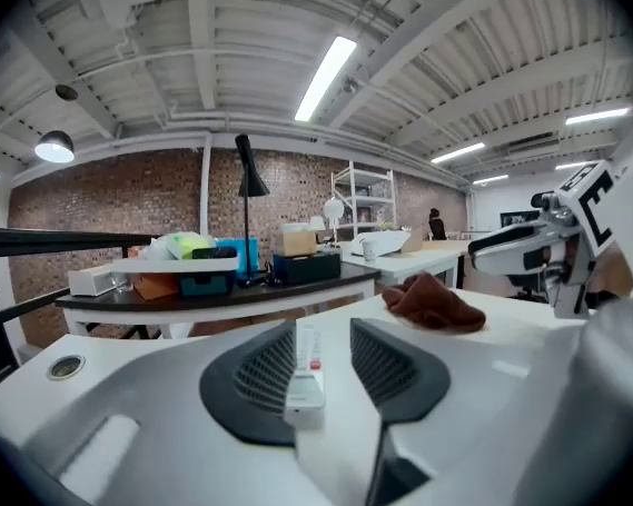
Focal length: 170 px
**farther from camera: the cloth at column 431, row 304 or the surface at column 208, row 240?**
surface at column 208, row 240

